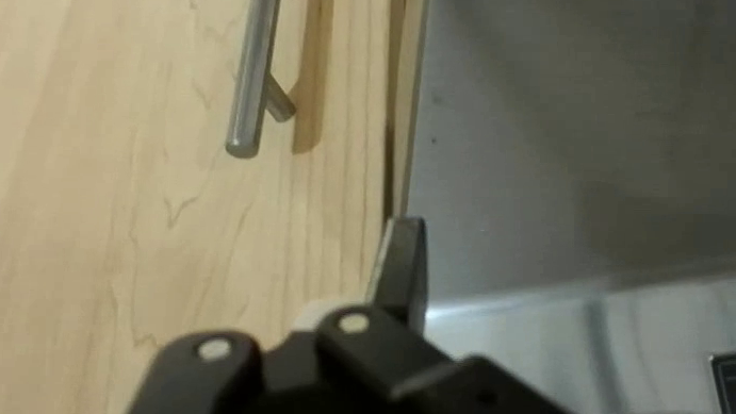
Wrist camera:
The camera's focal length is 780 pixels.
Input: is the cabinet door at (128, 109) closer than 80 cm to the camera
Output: Yes
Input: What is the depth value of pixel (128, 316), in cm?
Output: Roughly 30.5 cm
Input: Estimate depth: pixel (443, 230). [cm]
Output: Roughly 23.4 cm
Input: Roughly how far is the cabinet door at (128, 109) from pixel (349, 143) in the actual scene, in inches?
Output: Roughly 4.5 in
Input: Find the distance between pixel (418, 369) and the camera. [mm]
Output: Roughly 101 mm
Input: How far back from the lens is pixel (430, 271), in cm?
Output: Roughly 24.5 cm
